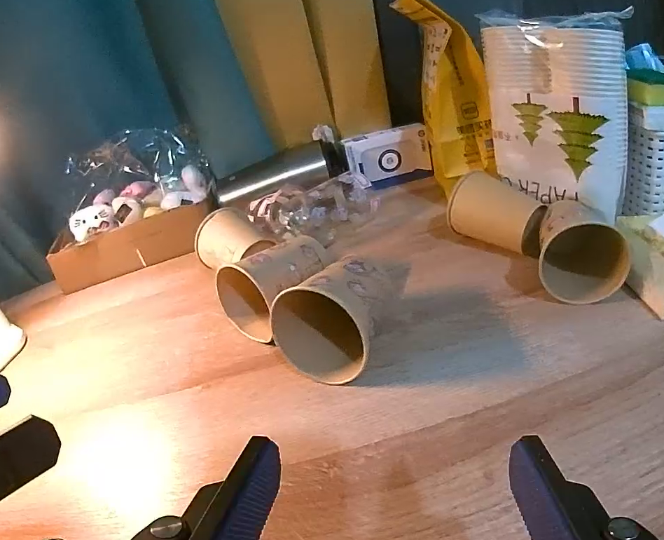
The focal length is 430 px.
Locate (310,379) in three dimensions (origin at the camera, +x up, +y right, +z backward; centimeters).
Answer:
(-7.8, -1.6, -30.7)

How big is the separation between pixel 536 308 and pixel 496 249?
0.100m

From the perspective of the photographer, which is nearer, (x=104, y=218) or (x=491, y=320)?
(x=491, y=320)

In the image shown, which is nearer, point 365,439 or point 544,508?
point 544,508

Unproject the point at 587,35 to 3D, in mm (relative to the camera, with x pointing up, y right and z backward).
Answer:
(203, 197, -271)

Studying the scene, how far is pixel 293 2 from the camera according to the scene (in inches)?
18.27

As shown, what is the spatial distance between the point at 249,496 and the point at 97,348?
0.402 meters

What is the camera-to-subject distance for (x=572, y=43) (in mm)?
284

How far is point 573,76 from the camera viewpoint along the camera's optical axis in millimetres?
298

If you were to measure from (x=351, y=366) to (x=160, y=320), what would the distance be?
23.2 cm

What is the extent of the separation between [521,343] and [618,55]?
10.32 inches

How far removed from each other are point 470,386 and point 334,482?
4.26 inches

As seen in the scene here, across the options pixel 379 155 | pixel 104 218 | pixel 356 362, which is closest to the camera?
pixel 356 362

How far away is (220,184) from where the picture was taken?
0.566 metres

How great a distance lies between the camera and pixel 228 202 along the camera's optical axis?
1.803 ft

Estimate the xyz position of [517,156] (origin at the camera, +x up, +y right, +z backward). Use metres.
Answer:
(0.115, 0.176, -0.383)

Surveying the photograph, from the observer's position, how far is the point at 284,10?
468 millimetres

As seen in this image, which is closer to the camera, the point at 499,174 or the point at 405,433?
the point at 405,433

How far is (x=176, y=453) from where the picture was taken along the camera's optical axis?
271 mm

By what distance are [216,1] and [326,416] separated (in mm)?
480

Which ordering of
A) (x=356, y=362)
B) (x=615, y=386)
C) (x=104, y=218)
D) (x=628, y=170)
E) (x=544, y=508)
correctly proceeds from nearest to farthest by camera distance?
(x=544, y=508) → (x=615, y=386) → (x=356, y=362) → (x=628, y=170) → (x=104, y=218)

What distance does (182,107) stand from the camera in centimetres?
56.3

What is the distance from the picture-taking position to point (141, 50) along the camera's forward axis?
0.540 meters
